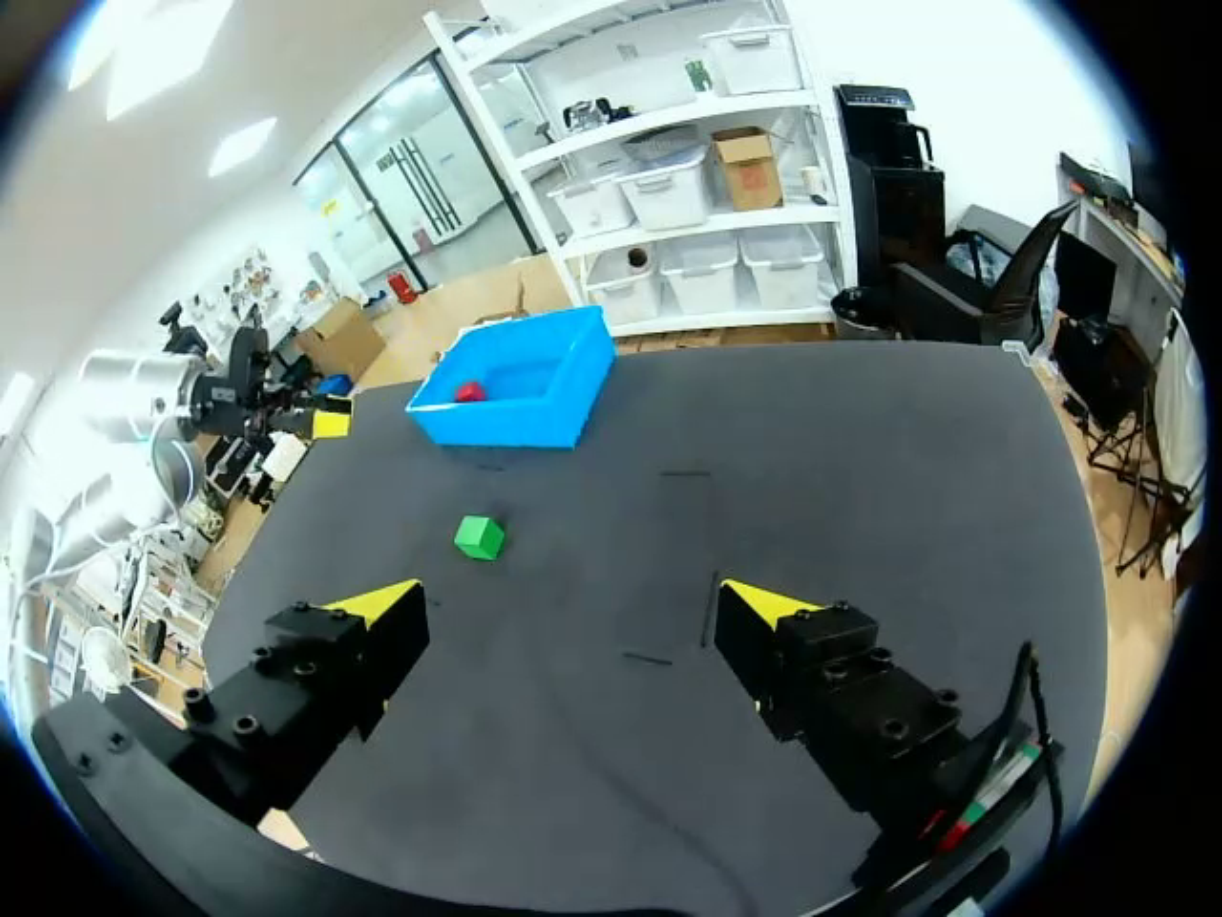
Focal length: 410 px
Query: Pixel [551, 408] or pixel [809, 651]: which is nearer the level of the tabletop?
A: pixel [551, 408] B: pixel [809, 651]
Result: A
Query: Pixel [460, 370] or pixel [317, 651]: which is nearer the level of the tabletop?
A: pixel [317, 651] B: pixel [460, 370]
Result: B
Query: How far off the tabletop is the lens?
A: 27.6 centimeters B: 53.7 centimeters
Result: A
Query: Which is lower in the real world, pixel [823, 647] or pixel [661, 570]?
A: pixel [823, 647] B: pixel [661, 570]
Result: B
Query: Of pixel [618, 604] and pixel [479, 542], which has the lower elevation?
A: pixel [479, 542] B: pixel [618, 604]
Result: B
